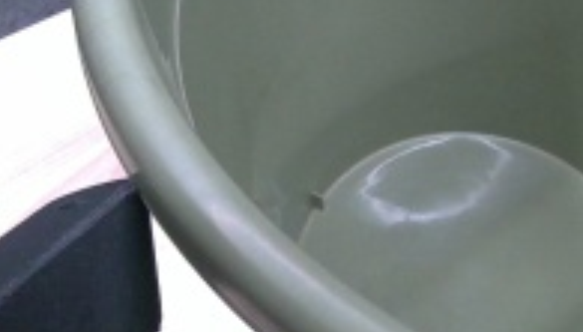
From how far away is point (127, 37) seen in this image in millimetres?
94

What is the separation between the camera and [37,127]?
1.121ft

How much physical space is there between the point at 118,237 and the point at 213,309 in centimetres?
20.9

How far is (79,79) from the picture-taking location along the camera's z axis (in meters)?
0.357

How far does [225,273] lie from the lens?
76 mm

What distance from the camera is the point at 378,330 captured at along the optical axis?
0.069 meters

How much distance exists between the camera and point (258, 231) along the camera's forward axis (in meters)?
0.077

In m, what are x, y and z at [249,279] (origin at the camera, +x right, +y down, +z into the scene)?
(-0.004, 0.013, 0.074)

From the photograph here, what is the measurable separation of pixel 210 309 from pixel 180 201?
21.2cm

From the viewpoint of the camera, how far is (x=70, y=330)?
2.86 inches

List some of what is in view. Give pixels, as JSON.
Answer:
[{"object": "bucket", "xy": [527, 22]}]

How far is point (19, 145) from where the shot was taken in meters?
0.336

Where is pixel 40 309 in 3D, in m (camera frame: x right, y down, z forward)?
(-0.024, 0.014, 0.068)
